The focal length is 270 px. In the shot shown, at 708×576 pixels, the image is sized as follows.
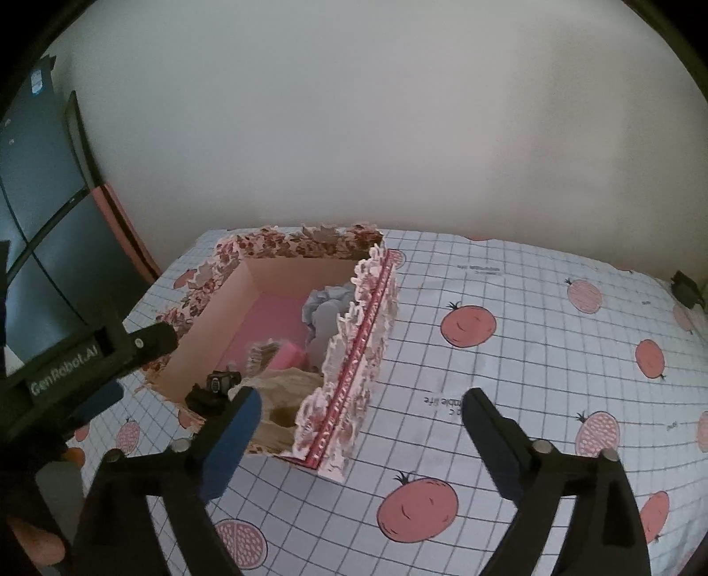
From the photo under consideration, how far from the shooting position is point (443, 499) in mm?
168

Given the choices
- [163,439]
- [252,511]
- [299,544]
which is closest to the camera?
[299,544]

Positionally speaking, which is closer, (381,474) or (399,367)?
(381,474)

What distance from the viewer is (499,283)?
1.000 feet

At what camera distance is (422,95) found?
347 mm

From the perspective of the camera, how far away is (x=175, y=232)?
2.890ft

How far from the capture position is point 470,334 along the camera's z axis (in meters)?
0.267

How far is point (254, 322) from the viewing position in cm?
33.5

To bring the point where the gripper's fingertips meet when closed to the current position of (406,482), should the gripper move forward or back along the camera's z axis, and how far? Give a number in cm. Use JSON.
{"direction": "forward", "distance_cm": 5.4}

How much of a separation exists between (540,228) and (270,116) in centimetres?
61.0

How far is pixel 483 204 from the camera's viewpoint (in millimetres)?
446

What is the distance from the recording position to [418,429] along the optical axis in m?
0.213

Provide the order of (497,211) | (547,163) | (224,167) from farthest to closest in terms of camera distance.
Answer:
(224,167)
(497,211)
(547,163)

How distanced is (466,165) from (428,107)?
12.5 centimetres

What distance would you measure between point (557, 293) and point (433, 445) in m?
0.241

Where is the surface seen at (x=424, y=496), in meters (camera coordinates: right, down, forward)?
(0.051, 0.143, 0.173)

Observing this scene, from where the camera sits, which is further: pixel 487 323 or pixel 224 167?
pixel 224 167

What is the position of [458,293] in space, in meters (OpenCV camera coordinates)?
(0.118, -0.022, 0.307)

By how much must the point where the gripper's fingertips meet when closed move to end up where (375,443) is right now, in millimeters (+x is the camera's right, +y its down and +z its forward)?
(14, 74, 83)

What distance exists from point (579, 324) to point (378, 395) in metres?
0.246

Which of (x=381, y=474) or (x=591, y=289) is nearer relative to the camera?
(x=381, y=474)

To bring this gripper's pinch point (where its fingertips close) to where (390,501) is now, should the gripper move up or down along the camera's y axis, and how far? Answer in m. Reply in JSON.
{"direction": "down", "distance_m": 0.111}

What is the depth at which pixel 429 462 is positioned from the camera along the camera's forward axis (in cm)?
19.1

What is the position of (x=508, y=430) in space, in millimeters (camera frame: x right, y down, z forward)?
(46, 37, 70)

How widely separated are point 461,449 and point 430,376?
7.6 centimetres

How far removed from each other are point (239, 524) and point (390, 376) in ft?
0.672

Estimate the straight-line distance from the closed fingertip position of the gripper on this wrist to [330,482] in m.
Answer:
0.125
